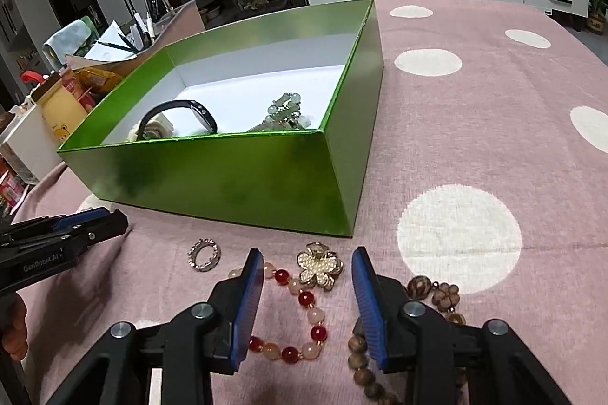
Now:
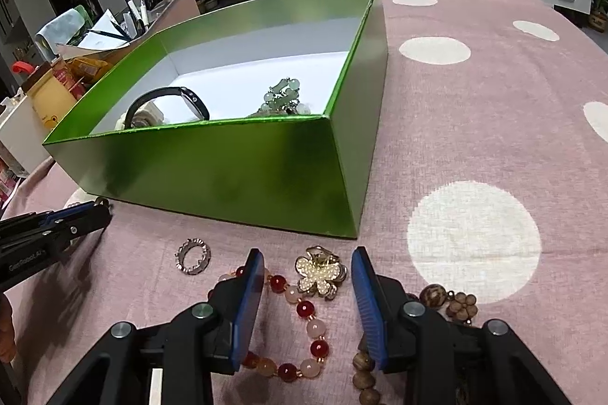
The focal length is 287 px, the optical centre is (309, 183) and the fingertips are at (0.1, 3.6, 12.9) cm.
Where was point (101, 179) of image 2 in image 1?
[113, 185]
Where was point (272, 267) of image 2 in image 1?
[276, 263]
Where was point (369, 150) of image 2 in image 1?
[364, 158]
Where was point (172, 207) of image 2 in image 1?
[182, 211]
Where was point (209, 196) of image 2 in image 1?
[218, 200]
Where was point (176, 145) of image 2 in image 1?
[186, 155]
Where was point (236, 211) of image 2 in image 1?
[242, 213]
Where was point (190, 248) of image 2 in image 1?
[201, 247]
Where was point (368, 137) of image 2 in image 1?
[363, 146]
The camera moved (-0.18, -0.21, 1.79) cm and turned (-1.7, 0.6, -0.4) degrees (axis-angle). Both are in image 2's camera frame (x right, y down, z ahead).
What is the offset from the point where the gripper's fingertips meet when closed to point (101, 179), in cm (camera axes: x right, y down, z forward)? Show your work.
Match in image 1: (113, 185)
Lens distortion: too large to triangulate
Depth ≈ 17.5 cm
Right of the camera ≈ -15.8 cm
Down from the camera ≈ -0.3 cm
Offset = (right, down, depth) − fingertips = (-15.8, -0.3, 17.5) − (0.1, 3.6, 12.9) = (-15.9, -3.9, 4.6) cm
Between the fingers? no
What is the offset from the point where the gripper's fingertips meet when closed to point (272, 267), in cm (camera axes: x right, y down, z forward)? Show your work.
Match in image 1: (276, 263)
Lens distortion: small
Without the rotation = (276, 263) rotated by (1.7, -0.6, 0.4) degrees = (273, 254)
Disparity in y = 254 − 267 = -13 px
Pixels from centre = 254 − 183 = 71 px
Depth = (focal length × move down − pixels from centre × move ahead) / disparity = (287 × (-0.21) − 71 × 1.79) / (-13) = (-60.27 − 127.09) / (-13) = -187.36 / (-13) = 14.4 cm
Right of the camera ≈ -1.9 cm
Down from the camera ≈ 4.4 cm
Offset = (right, down, depth) − fingertips = (-1.9, 4.4, 14.4) − (0.1, 3.6, 12.9) = (-2.0, 0.8, 1.5) cm
Between the fingers? maybe
